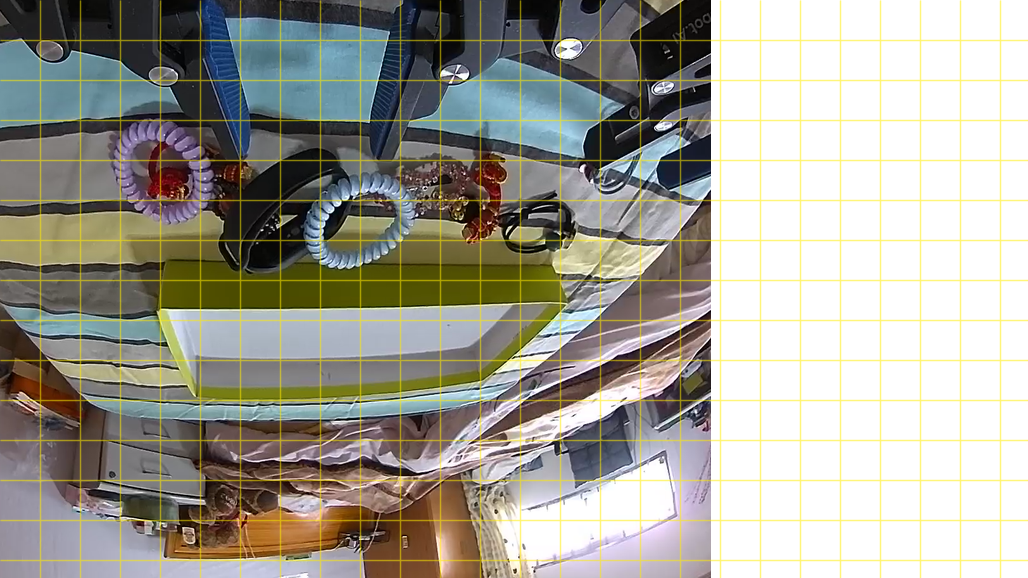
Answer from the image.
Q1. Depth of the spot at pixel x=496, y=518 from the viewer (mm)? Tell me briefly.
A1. The spot at pixel x=496, y=518 is at a depth of 2461 mm.

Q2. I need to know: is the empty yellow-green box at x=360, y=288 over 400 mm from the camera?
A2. nope

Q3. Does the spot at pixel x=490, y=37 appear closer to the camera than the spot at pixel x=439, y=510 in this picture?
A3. yep

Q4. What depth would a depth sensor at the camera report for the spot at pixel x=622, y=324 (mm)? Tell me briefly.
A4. Along the camera's viewing axis, the spot at pixel x=622, y=324 is 626 mm out.

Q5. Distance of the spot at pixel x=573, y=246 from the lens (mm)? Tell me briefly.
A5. The camera is separated from the spot at pixel x=573, y=246 by 265 mm.

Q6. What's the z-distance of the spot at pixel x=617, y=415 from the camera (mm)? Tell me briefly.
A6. The spot at pixel x=617, y=415 is at a depth of 2104 mm.

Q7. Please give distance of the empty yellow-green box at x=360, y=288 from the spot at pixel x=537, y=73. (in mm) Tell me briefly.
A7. Straight-line distance, the empty yellow-green box at x=360, y=288 to the spot at pixel x=537, y=73: 151 mm.

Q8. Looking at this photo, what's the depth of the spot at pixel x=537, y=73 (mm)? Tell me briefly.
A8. The distance from the camera to the spot at pixel x=537, y=73 is 144 mm.

